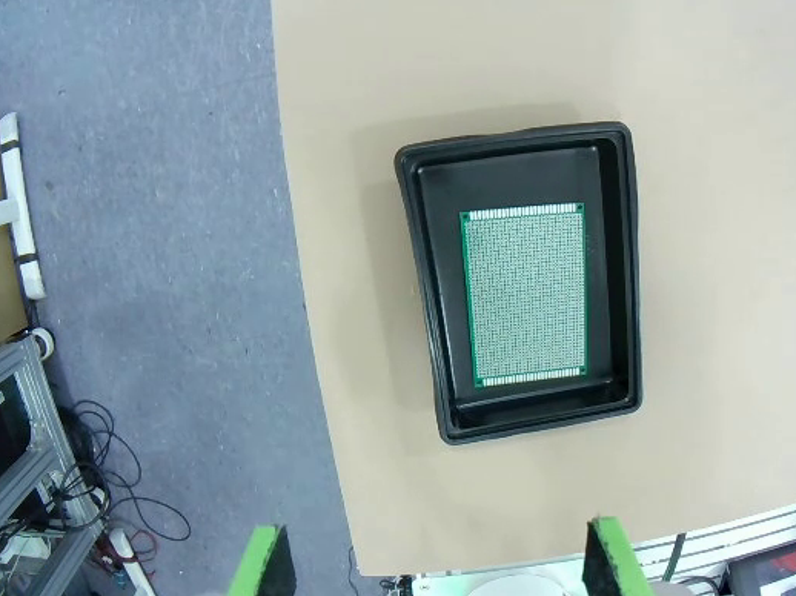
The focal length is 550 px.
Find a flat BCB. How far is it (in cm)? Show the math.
Location: (524, 294)
Opposite edges: (468, 299), (584, 290)
Apparent size = sqrt((584 - 468)**2 + (299 - 290)**2) = 116 px
True size ~ 7.8 cm
Depth = focal length * true size / apparent size = 550 * 7.8 / 116 = 37.0 cm
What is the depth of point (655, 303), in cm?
36.5
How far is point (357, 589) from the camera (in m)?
1.592
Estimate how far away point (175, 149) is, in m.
1.082
